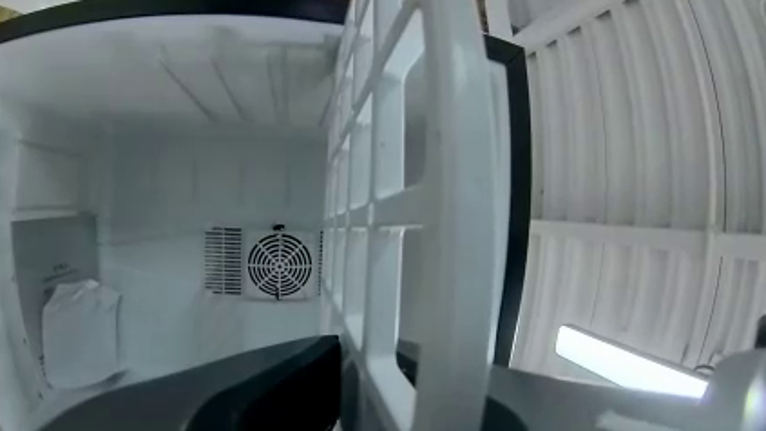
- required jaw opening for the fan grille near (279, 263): 3.1 in
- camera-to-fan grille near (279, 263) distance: 12.7 in
